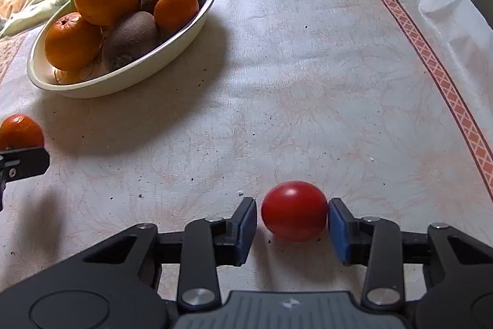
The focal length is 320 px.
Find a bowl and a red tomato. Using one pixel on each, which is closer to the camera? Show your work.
Bowl: pixel (39, 72), depth ≈ 21.9 cm
Red tomato: pixel (295, 207), depth ≈ 13.0 cm
Comparison: 13.0 < 21.9
Answer: red tomato
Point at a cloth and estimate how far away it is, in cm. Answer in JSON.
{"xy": [368, 83], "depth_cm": 22.5}
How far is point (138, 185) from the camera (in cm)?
18.3
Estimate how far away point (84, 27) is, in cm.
22.0
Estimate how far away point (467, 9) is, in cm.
22.8
